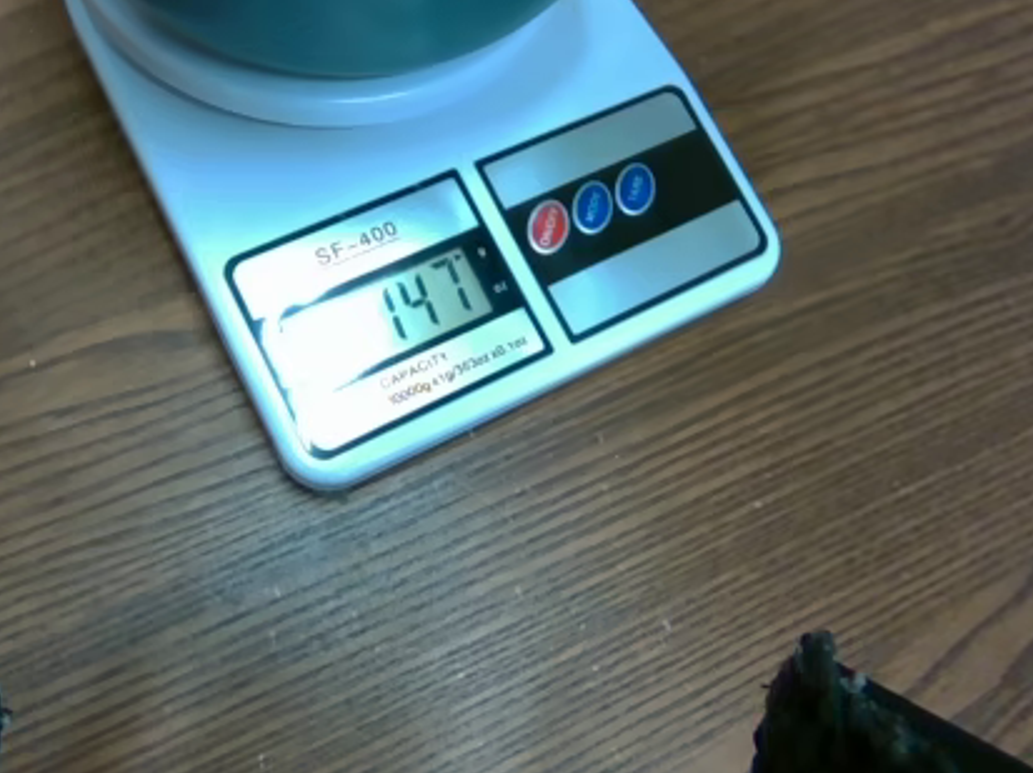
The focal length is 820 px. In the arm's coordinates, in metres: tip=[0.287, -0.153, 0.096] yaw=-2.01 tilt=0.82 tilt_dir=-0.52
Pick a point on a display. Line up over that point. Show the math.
Display: pixel (356, 328)
Where the gripper would land: (351, 699)
Offset right in the image ≈ -0.002 m
Offset up in the image ≈ 0.087 m
Image right, in the arm's axes = (cos(yaw), sin(yaw)) = (cos(-2.01), sin(-2.01)) = (-0.425, -0.905)
Image up, in the arm's axes = (-sin(yaw), cos(yaw)) = (0.905, -0.425)
Move = offset right * image right + offset up * image up = -0.002 * (-0.425, -0.905) + 0.087 * (0.905, -0.425) = (0.080, -0.035) m
Goal = tip + move = (0.287, -0.153) + (0.080, -0.035) = (0.367, -0.188) m
Length of the move = sqrt(0.080^2 + (-0.035)^2) = 0.087 m
Already lined up (within 0.02 m)? 0.087 >= 0.02, so no
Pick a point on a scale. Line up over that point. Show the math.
Scale: pixel (461, 223)
Where the gripper would land: (351, 699)
Offset right in the image ≈ 0.024 m
Offset up in the image ≈ 0.118 m
Image right, in the arm's axes = (cos(yaw), sin(yaw)) = (cos(-2.01), sin(-2.01)) = (-0.425, -0.905)
Image up, in the arm's axes = (-sin(yaw), cos(yaw)) = (0.905, -0.425)
Move = offset right * image right + offset up * image up = 0.024 * (-0.425, -0.905) + 0.118 * (0.905, -0.425) = (0.097, -0.072) m
Goal = tip + move = (0.287, -0.153) + (0.097, -0.072) = (0.384, -0.225) m
Length of the move = sqrt(0.097^2 + (-0.072)^2) = 0.121 m
Already lined up (within 0.02 m)? 0.121 >= 0.02, so no
